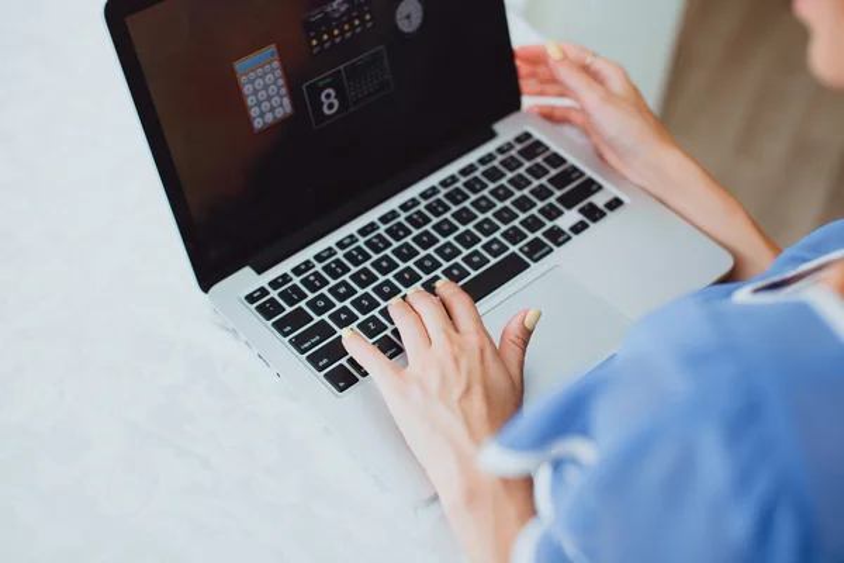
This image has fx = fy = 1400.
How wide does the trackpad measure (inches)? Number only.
4.0
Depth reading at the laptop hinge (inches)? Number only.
41.4
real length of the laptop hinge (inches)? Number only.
8.2
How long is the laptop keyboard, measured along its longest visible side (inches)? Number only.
10.0
